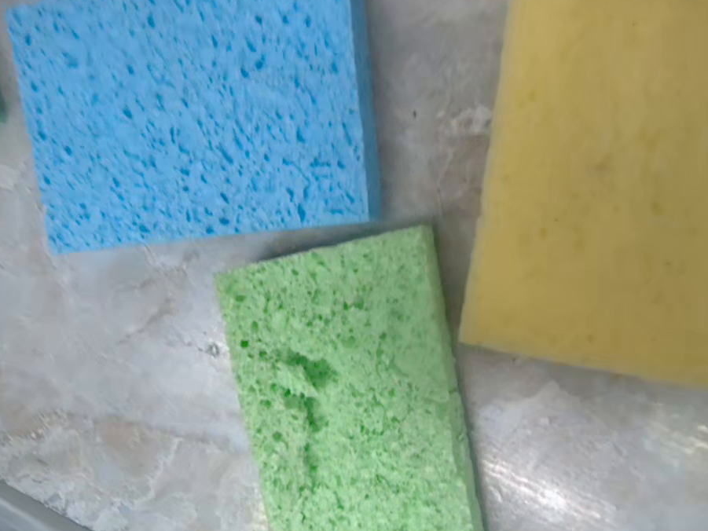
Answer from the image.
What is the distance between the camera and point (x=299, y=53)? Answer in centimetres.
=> 17.1 cm.
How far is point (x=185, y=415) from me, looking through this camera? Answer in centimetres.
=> 21.2 cm.
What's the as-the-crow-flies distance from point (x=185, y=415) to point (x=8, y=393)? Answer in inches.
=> 3.5 in.
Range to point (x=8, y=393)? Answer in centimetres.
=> 24.1 cm.
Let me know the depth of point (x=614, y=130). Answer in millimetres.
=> 140 mm.
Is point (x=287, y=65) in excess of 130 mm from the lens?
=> Yep.
